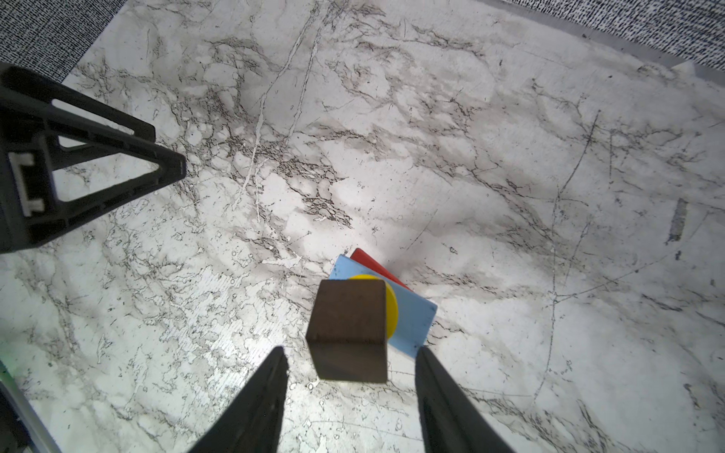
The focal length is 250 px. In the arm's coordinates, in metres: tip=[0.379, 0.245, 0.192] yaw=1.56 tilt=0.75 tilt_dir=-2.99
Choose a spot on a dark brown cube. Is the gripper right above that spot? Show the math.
Dark brown cube: pixel (349, 325)
Spot straight below the gripper: (349, 362)
Gap right in the image ≈ 0.000 m
Gap up in the image ≈ 0.012 m
Image right, in the arm's axes = (cos(yaw), sin(yaw)) = (cos(1.56), sin(1.56)) = (0.011, 1.000)
Image up, in the arm's axes = (-sin(yaw), cos(yaw)) = (-1.000, 0.011)
Move = gap right · image right + gap up · image up = 0.000 · (0.011, 1.000) + 0.012 · (-1.000, 0.011) = (-0.012, 0.000) m
New position = tip + move = (0.379, 0.245) + (-0.012, 0.000) = (0.367, 0.245) m
Distance to move = √((-0.012)² + 0.000²) = 0.012 m
Lined up (within 0.02 m)? 0.012 < 0.02, so yes
